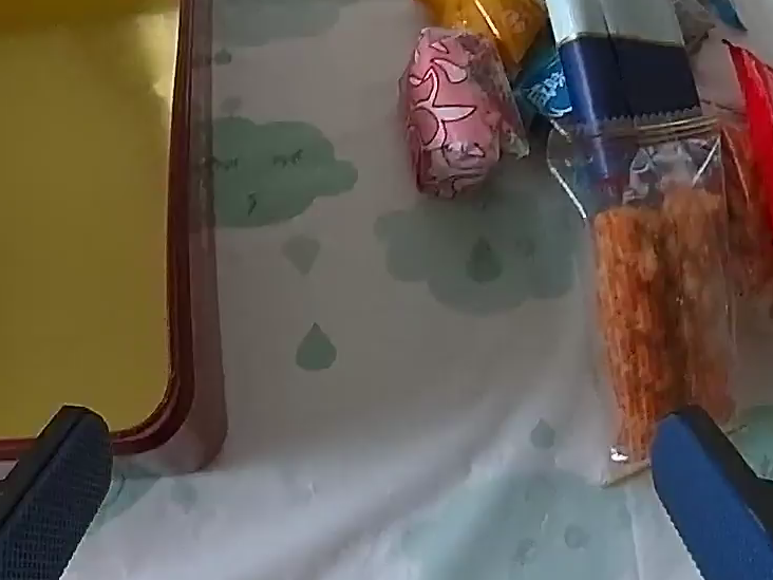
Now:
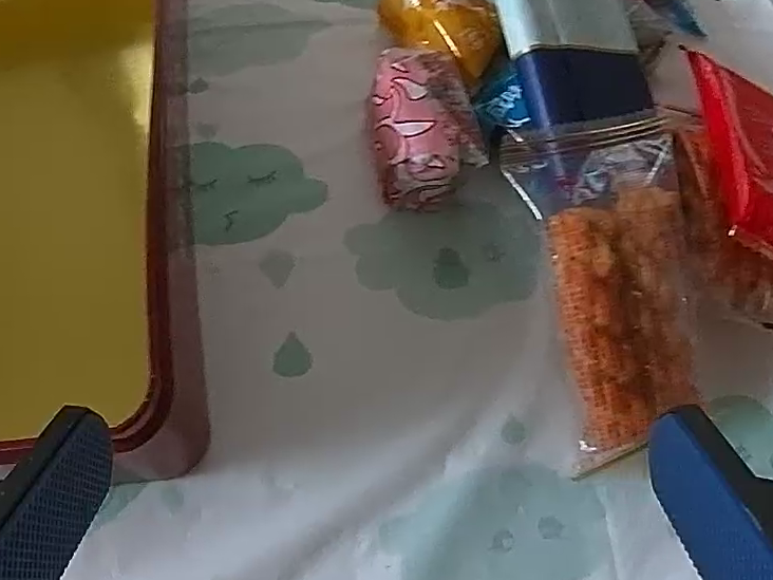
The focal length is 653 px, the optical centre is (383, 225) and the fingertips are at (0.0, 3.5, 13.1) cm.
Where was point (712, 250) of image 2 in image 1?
[753, 257]
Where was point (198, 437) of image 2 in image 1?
[214, 432]
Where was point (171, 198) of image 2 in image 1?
[193, 177]
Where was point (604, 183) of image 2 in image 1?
[650, 182]
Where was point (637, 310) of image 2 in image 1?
[678, 317]
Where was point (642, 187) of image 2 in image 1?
[689, 188]
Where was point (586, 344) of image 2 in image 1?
[626, 350]
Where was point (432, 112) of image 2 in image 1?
[473, 97]
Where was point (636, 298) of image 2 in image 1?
[678, 305]
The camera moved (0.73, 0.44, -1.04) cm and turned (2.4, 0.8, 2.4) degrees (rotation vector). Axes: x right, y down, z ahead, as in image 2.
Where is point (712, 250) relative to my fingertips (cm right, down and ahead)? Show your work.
In image 1: (753, 257)
Lens distortion: too large to triangulate
Estimated depth: about 19.0 cm
Right of the camera: about 10.5 cm
Down from the camera: about 0.8 cm
From the fingertips = (right, down, depth) - fingertips = (10.5, 0.8, 19.0) - (0.0, 3.5, 13.1) = (10.5, -2.7, 5.9) cm
Would closing now pinch that exact spot? no
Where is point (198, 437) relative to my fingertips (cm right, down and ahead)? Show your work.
In image 1: (214, 432)
Lens distortion: too large to triangulate
Estimated depth: about 16.7 cm
Right of the camera: about -5.1 cm
Down from the camera: about 5.8 cm
From the fingertips = (right, down, depth) - fingertips = (-5.1, 5.8, 16.7) - (0.0, 3.5, 13.1) = (-5.1, 2.3, 3.6) cm
Would closing now pinch that exact spot? no
